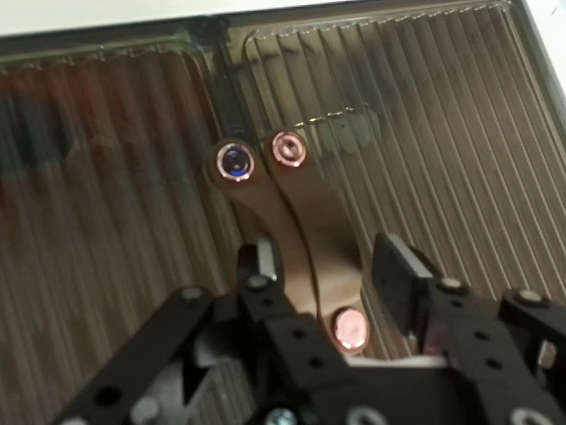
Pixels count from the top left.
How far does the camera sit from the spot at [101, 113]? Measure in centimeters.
16.2 centimeters
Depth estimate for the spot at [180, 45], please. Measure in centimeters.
18.0 centimeters
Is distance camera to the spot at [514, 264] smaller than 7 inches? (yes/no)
no
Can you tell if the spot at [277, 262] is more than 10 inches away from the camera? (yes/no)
no
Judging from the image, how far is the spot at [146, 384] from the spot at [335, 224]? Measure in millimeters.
95 millimeters
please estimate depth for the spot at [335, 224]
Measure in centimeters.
16.1 centimeters
